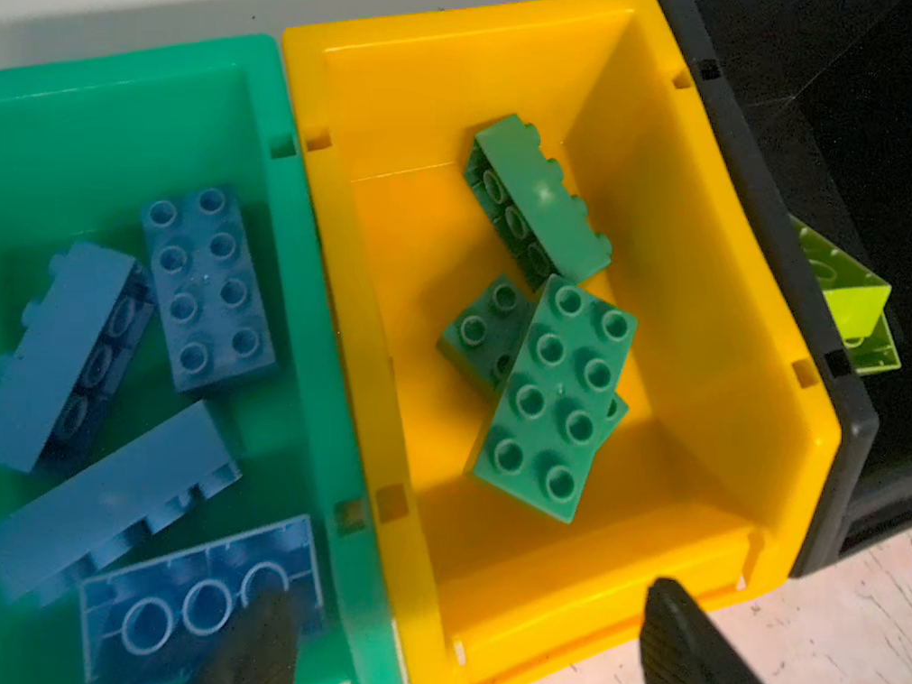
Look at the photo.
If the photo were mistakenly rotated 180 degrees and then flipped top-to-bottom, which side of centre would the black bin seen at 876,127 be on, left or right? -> left
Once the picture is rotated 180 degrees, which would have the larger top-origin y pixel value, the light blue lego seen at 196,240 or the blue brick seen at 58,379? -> the light blue lego
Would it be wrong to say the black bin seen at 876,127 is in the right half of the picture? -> no
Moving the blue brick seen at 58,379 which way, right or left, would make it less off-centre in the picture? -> right
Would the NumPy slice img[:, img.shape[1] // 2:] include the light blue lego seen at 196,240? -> no
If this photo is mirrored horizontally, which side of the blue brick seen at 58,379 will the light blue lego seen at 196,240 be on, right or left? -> left
